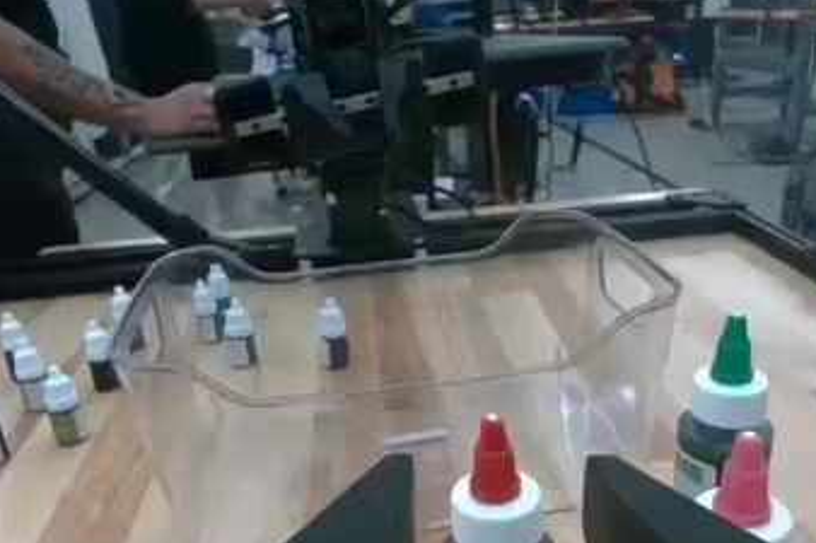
fingertip distance (the green bottle) = 203 millimeters
